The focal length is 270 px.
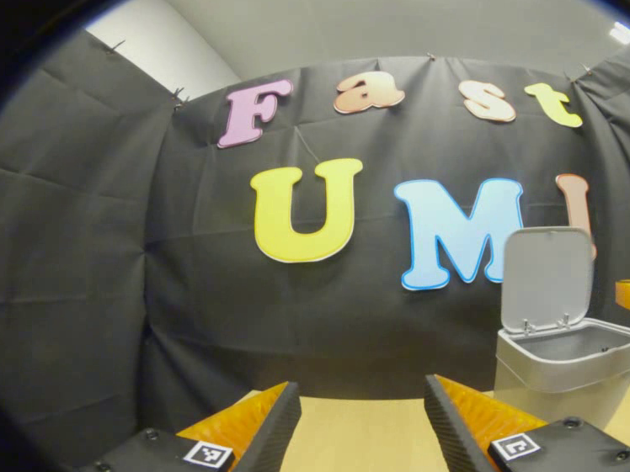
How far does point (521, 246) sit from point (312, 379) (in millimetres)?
702

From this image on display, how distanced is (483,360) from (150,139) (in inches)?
63.83

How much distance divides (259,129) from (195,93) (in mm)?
880

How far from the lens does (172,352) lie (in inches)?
33.26

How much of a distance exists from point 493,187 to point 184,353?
1.23m

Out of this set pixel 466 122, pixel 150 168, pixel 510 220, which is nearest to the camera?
pixel 510 220

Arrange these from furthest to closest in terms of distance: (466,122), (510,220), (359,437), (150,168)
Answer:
(150,168), (466,122), (510,220), (359,437)

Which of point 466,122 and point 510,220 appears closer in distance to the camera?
point 510,220

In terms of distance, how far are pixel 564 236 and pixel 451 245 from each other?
32.7 centimetres

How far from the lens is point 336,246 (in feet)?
2.50

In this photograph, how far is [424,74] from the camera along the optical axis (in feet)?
2.72

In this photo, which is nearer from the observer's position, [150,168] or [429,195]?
[429,195]

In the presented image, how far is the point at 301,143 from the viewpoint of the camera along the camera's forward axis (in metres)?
0.86

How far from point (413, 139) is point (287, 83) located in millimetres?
588

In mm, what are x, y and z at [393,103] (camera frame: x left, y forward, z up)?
(-255, 823, 546)

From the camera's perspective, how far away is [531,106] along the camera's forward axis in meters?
0.70

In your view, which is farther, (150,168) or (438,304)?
(150,168)

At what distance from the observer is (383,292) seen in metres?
0.71

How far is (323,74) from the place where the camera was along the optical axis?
0.92m

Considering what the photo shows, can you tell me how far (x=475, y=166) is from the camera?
71.6cm

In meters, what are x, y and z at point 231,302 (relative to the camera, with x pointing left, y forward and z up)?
(0.275, 0.813, -0.233)

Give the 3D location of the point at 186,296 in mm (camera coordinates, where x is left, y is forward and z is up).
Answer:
(463, 858, -226)

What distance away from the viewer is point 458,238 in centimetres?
66.7
